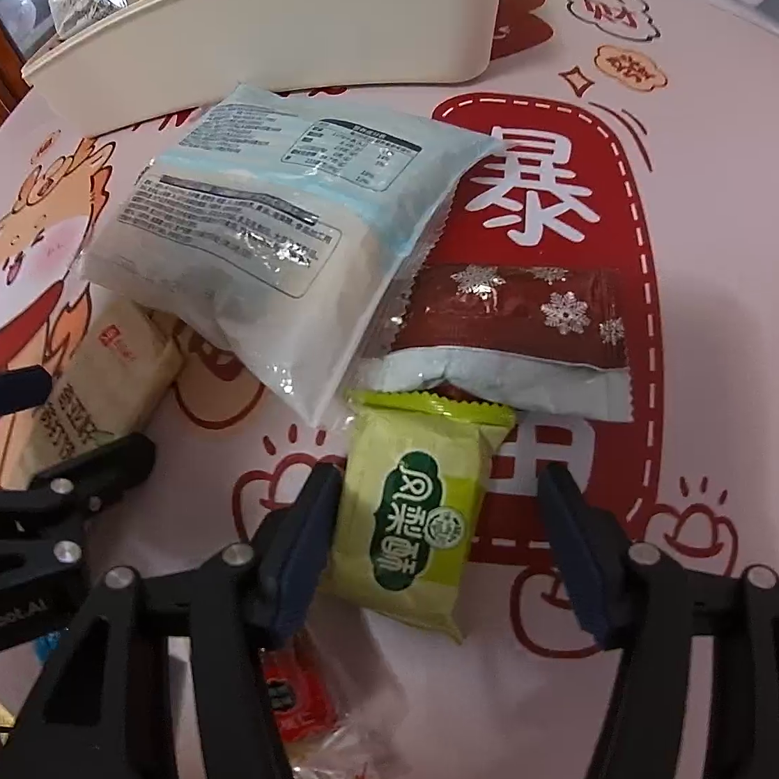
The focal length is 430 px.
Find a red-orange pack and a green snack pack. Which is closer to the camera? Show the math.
Red-orange pack: pixel (292, 688), depth ≈ 8.0 cm
Green snack pack: pixel (417, 520), depth ≈ 10.7 cm
Compare the depths: 8.0 < 10.7
Answer: red-orange pack
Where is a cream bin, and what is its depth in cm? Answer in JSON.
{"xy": [297, 5], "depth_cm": 13.7}
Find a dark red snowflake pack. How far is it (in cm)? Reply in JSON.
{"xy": [507, 313], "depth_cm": 12.4}
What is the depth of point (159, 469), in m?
0.13
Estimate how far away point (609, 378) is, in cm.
11.4
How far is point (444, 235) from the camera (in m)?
0.16
